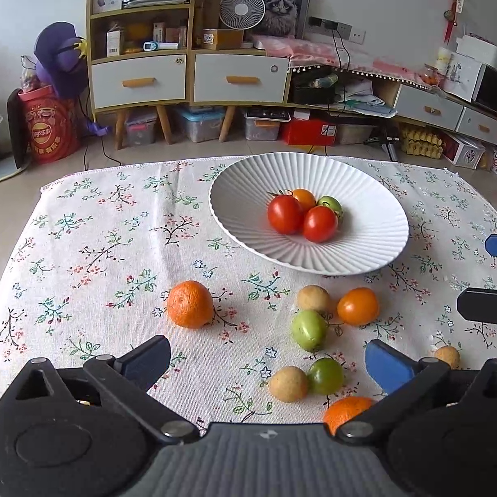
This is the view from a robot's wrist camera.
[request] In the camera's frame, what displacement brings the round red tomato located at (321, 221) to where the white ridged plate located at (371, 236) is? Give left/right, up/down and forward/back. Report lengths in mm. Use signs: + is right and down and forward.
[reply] [+55, +12, +10]
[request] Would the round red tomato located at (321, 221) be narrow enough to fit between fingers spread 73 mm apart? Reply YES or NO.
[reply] YES
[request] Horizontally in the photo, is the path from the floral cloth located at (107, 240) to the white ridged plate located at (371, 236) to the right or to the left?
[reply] right
